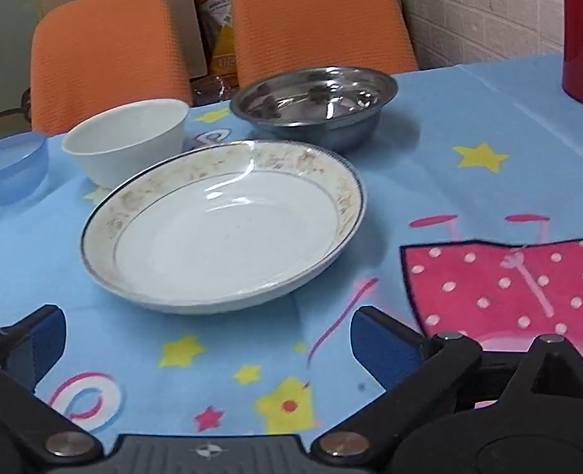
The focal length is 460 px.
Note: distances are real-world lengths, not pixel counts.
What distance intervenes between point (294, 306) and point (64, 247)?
0.179 meters

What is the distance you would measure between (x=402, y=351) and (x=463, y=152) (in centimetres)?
28.3

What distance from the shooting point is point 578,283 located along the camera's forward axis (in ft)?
0.719

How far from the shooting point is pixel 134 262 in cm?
27.8

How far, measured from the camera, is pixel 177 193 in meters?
0.330

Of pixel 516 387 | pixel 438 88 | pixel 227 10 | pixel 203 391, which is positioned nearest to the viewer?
pixel 516 387

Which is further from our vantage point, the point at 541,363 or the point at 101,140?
the point at 101,140

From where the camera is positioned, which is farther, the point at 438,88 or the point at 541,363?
the point at 438,88

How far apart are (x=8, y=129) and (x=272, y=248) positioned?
4.979 ft

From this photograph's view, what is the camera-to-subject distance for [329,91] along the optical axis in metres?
0.410

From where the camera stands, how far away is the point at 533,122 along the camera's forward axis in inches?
14.86

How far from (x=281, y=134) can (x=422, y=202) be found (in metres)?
0.116

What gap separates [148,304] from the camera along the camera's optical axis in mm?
221

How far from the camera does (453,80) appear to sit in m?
0.483

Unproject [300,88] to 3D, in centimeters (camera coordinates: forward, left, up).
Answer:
(41.8, -1.1, 13.6)

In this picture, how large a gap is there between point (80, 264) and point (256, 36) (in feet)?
2.329

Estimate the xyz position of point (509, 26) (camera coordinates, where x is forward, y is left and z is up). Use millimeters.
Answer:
(700, -399, 350)

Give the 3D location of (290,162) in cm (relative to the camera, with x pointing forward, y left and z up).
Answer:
(32.7, 0.0, 5.2)

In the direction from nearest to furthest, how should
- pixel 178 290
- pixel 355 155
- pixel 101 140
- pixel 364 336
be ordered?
pixel 364 336, pixel 178 290, pixel 355 155, pixel 101 140

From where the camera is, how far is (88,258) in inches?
9.65

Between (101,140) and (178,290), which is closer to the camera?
(178,290)

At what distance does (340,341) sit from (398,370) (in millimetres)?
98

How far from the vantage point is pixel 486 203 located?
0.290 metres
